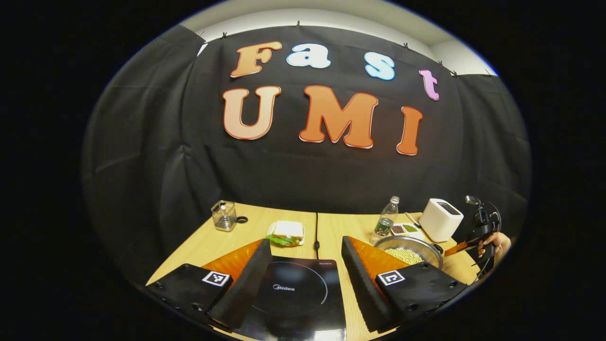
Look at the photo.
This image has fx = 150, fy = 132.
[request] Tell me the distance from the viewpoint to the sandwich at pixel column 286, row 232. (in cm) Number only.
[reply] 48.9
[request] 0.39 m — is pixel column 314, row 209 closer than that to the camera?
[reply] no
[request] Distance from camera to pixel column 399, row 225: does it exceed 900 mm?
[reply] no
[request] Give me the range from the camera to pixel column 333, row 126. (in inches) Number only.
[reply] 22.7
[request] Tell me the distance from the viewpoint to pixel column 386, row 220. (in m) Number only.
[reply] 0.447
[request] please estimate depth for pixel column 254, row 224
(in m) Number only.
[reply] 0.579
